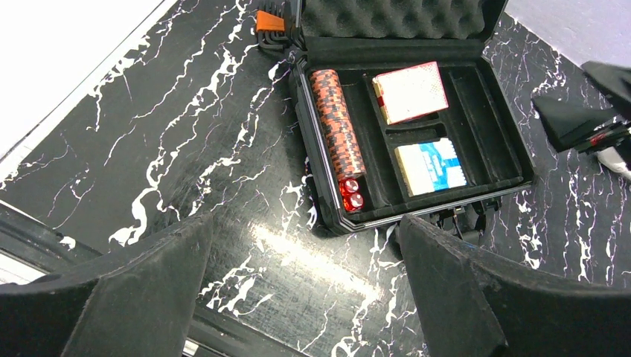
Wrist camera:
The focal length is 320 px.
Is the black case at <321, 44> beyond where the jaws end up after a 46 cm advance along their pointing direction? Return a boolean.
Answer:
False
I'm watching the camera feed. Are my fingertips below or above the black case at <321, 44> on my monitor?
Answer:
Below
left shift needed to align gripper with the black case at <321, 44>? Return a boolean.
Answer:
False
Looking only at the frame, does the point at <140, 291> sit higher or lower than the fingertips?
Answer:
Lower
